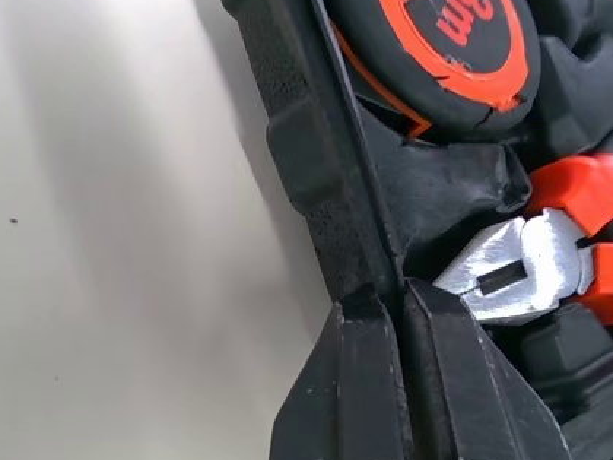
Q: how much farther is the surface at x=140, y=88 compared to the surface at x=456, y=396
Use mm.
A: 53 mm
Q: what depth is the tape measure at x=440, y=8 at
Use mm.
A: 113 mm
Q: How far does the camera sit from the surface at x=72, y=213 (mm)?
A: 103 mm
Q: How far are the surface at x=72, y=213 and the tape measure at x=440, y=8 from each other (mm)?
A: 78 mm
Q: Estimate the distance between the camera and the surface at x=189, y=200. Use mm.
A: 114 mm
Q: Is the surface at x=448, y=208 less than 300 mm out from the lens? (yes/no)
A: yes
